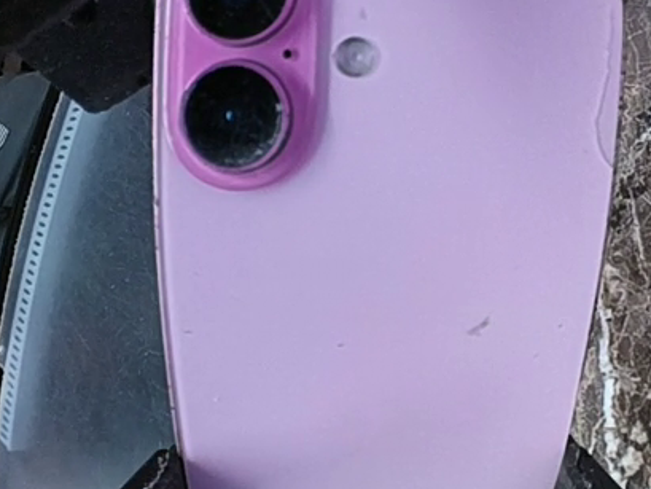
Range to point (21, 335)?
538 mm
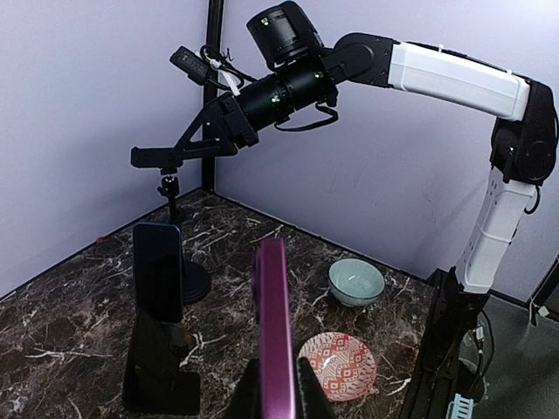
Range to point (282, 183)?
837 mm
